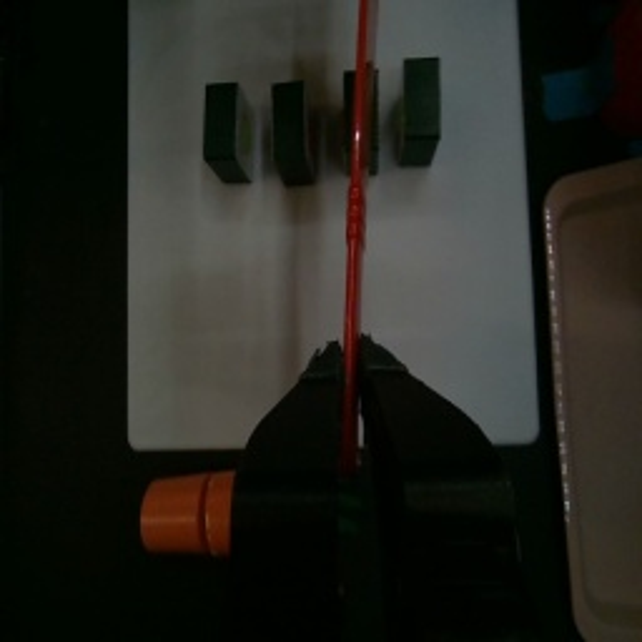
* **d(the pale tray @ (598,377), the surface at (36,510)) (inches):** 15.3
* **depth of the pale tray @ (598,377) (inches):** 9.8
* **the sushi roll @ (294,126) depth from viewpoint (inches):** 9.5
* **distance camera to the surface at (11,354) (inches):** 11.4
* **shallower of the orange cylinder @ (179,515) and the surface at (104,432):** orange cylinder @ (179,515)
* **the surface at (21,369) depth value (inches):** 11.3
